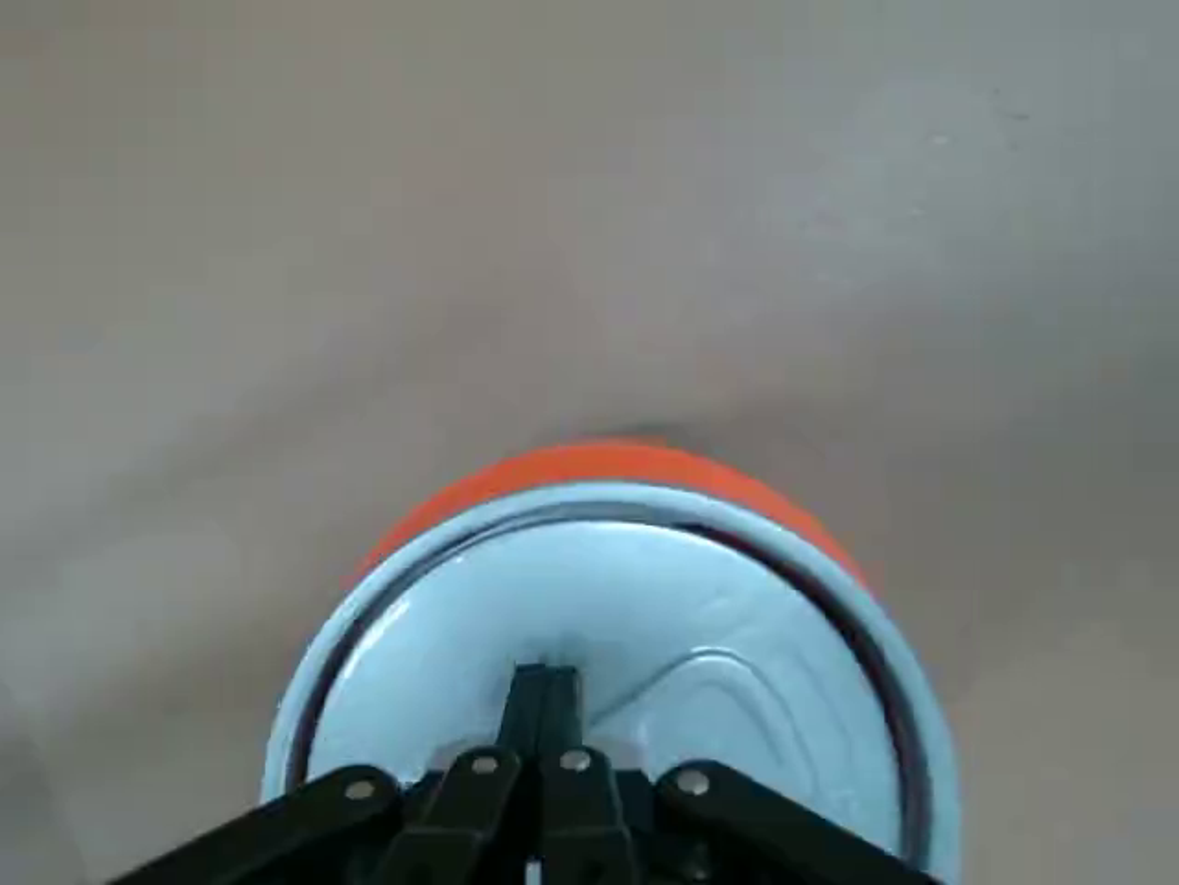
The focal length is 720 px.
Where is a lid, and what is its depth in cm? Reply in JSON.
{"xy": [706, 649], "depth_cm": 15.9}
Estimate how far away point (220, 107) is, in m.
0.373
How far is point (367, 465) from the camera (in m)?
0.374
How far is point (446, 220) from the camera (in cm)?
37.0
